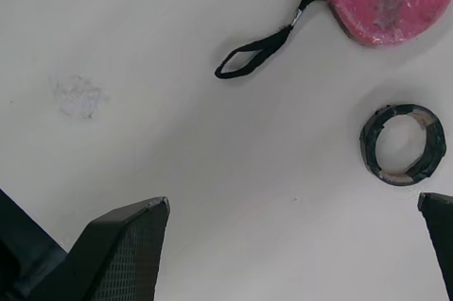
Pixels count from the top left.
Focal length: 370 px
Edge to edge, the hollow black tape roll at (434, 151) spans 43mm.
